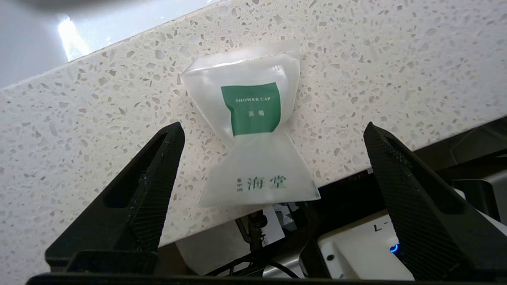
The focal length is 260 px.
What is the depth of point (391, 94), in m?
0.160
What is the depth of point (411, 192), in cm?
8.3
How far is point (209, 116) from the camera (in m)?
0.134
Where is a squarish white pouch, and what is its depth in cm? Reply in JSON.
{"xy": [253, 130], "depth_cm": 12.2}
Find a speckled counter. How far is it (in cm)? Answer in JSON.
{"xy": [79, 139], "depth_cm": 15.7}
